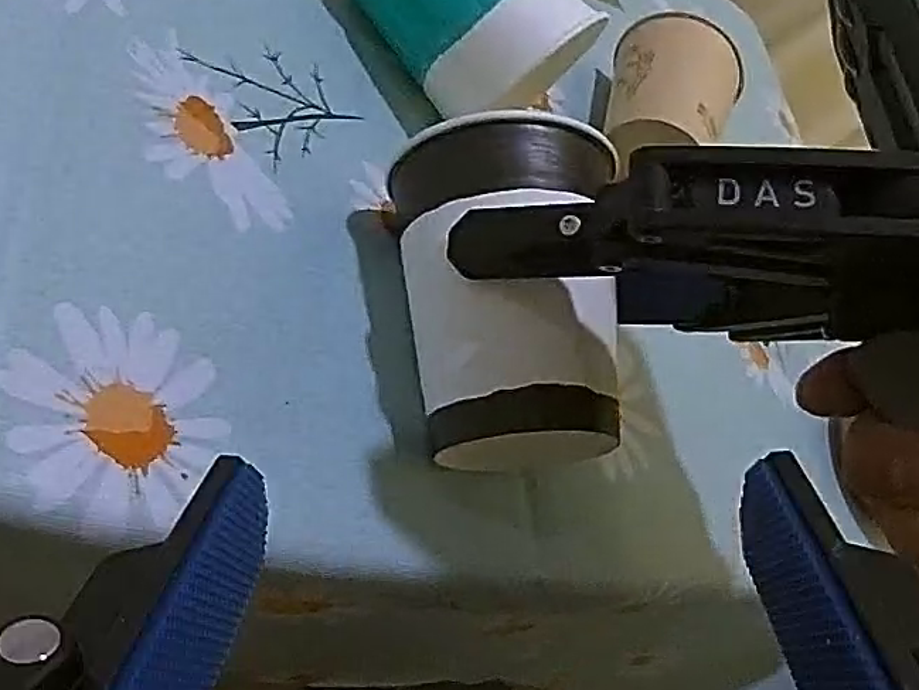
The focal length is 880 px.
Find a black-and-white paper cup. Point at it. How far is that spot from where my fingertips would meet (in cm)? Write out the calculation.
Where the fingertips would meet: at (507, 478), depth ≈ 13.1 cm
Black-and-white paper cup: at (517, 360), depth ≈ 22.8 cm
Forward = object depth - fingertip depth = 22.8 - 13.1 = 9.7 cm
Right of the fingertips ≈ 0.2 cm
Down from the fingertips ≈ -0.6 cm
Distance = sqrt(forward^2 + right^2 + down^2) = sqrt(9.7^2 + 0.2^2 + (-0.6)^2) = 9.7 cm
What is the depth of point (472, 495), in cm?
26.0
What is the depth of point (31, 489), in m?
0.166
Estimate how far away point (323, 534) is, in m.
0.216
